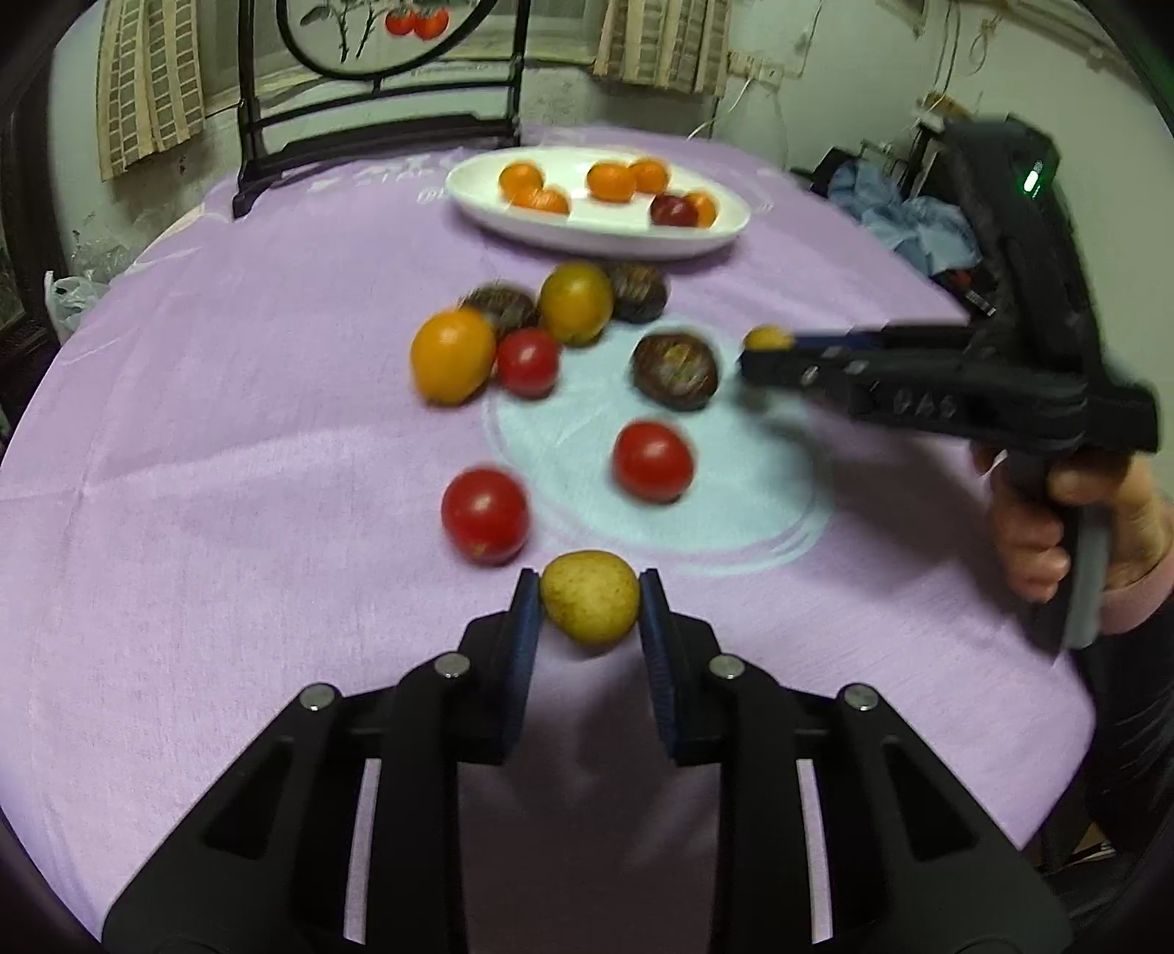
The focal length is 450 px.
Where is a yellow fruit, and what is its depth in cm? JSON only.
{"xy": [589, 595], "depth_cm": 10.5}
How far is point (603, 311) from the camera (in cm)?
20.7
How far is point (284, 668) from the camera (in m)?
0.105
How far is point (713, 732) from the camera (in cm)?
6.2
